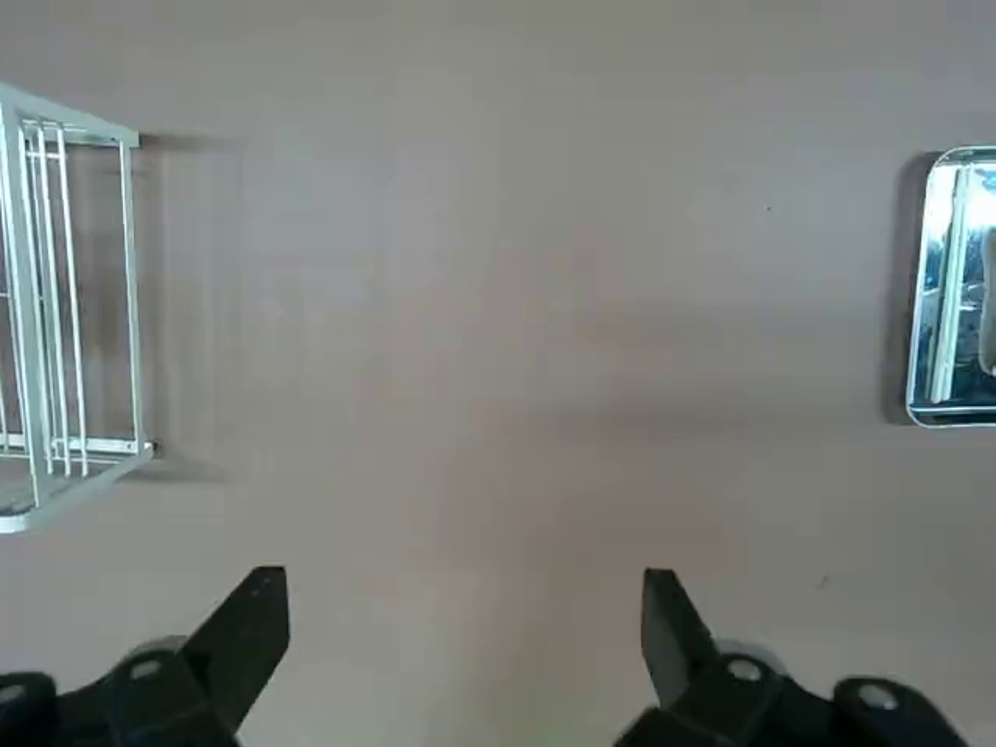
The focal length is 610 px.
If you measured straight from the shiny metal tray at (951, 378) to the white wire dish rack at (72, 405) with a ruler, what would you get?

A straight line from the shiny metal tray at (951, 378) to the white wire dish rack at (72, 405) would be 87.8 cm long.

